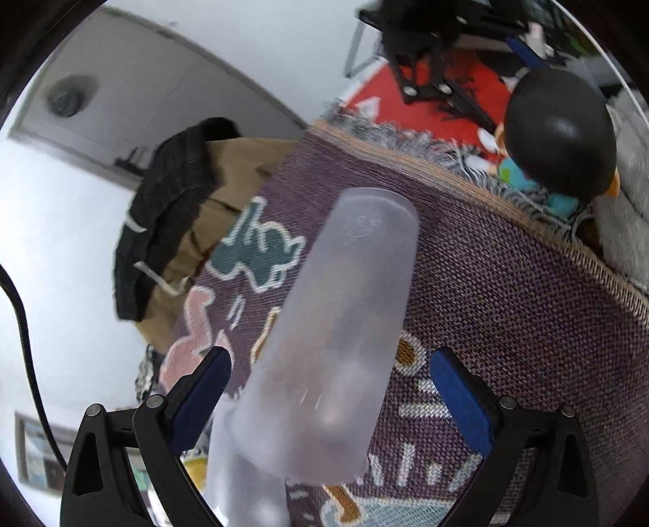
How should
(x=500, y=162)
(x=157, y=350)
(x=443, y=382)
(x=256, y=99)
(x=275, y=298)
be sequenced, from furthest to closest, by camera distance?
(x=256, y=99) > (x=157, y=350) > (x=275, y=298) > (x=500, y=162) > (x=443, y=382)

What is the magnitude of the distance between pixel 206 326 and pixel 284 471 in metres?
0.25

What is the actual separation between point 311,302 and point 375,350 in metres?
0.04

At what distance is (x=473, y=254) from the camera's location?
127mm

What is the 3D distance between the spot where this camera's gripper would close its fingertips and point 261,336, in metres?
0.13

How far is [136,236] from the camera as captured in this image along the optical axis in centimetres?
39.9

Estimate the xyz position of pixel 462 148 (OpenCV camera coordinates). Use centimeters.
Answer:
(9.5, -9.3, 14.1)

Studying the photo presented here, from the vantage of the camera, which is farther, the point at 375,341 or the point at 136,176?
the point at 136,176

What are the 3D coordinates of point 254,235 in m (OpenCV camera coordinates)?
(-0.080, -0.047, 0.257)

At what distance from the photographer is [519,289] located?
10.4cm

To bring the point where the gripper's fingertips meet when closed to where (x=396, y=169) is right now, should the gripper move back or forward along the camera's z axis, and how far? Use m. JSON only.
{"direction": "forward", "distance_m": 0.051}

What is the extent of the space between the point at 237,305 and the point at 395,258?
0.20 meters

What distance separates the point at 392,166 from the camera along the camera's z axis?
184mm

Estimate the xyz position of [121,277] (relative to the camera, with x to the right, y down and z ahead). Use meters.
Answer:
(-0.463, -0.002, 0.417)

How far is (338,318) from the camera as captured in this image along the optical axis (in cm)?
11.1

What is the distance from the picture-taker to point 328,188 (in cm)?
21.8

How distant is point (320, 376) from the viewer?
0.330 feet

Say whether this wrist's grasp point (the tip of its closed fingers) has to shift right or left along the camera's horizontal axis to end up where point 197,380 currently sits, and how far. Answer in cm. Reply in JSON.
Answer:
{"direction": "left", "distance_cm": 5.1}

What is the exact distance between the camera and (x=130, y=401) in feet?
5.13

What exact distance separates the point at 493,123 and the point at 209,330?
0.37 m

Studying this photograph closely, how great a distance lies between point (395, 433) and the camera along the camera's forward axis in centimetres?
12.9

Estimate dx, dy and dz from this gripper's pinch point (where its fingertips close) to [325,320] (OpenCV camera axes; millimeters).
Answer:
(-2, -18, -18)

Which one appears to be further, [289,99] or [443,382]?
[289,99]

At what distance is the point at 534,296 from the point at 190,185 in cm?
43.0

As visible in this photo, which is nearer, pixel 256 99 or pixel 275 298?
pixel 275 298

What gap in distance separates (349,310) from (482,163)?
127 mm

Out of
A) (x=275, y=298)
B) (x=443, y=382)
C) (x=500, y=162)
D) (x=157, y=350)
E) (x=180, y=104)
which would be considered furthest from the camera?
(x=180, y=104)
